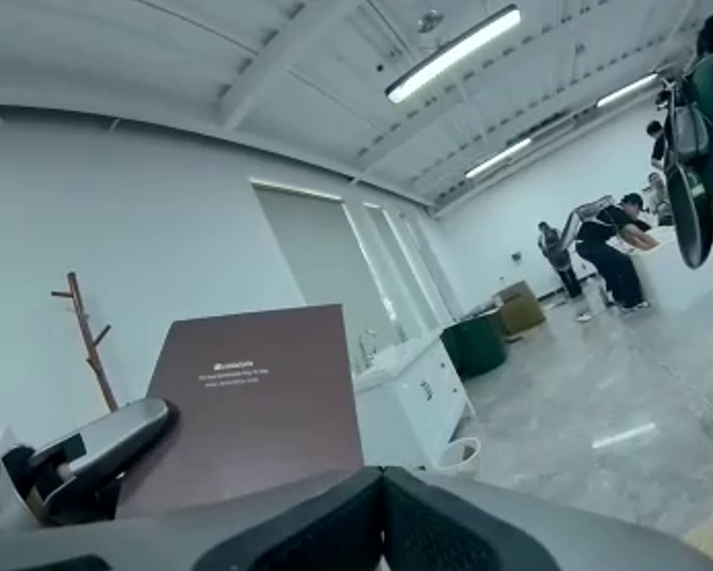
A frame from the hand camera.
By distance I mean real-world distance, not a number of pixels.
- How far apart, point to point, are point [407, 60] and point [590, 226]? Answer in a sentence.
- It comes to 2.39m.
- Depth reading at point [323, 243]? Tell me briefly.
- About 3.18m.
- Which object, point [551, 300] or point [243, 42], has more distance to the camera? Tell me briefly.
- Probably point [551, 300].
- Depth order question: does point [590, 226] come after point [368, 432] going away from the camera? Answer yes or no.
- yes
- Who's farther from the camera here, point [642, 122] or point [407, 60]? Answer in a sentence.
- Point [642, 122] is deeper.
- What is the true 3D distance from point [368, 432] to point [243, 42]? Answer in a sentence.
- They're about 2.52m apart.
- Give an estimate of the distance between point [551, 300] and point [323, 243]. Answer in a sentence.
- I'd say 4.41m.
